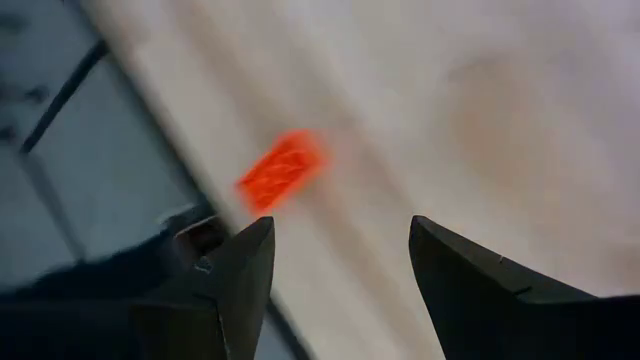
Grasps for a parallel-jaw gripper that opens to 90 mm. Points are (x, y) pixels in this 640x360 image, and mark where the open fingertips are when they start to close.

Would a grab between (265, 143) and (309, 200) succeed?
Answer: Yes

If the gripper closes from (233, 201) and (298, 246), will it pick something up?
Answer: No

